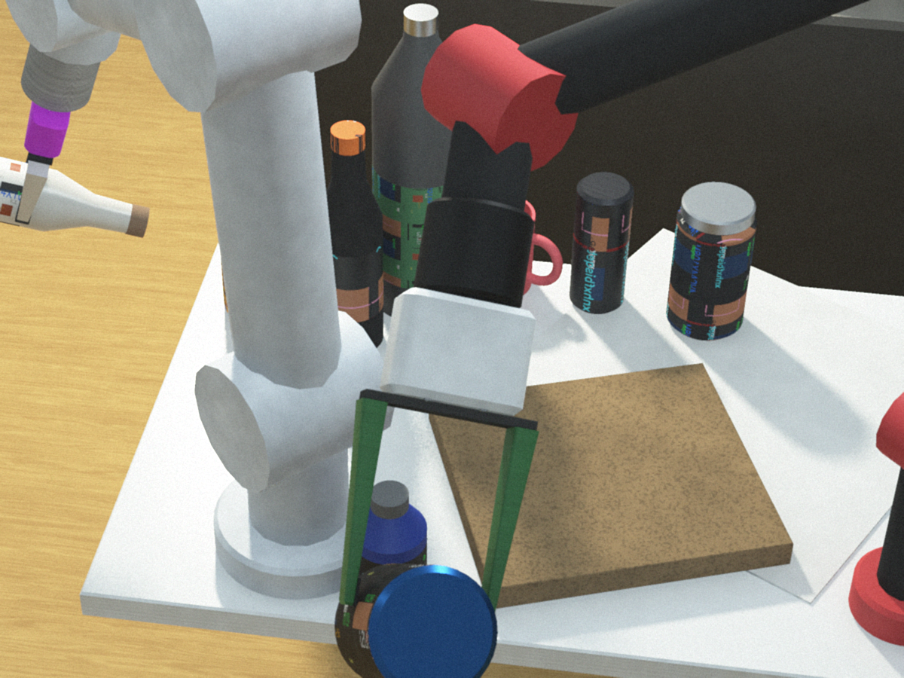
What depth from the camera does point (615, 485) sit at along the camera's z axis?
1627mm

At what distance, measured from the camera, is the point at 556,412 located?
5.572 feet

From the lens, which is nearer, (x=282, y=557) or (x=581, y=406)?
(x=282, y=557)

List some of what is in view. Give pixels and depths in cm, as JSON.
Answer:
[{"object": "jar", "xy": [711, 261], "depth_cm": 175.4}, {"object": "can", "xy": [600, 242], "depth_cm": 179.0}]

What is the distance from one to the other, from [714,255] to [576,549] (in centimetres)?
33.7

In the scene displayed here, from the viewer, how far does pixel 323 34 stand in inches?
51.43

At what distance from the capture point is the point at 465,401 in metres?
1.120

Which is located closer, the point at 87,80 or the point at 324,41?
the point at 324,41

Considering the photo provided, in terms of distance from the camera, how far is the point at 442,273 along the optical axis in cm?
111.9

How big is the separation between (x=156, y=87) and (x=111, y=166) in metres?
0.251

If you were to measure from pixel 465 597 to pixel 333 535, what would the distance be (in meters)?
0.504

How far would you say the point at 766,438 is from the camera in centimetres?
171.4

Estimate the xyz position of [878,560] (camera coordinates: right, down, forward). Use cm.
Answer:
(34.5, 17.9, 155.3)

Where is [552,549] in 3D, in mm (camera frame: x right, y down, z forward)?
(82, 172, 1567)

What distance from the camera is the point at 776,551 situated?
62.13 inches

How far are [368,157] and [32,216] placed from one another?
1.637 feet

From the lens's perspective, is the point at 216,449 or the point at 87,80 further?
the point at 87,80

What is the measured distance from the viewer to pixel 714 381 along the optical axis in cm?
177.3
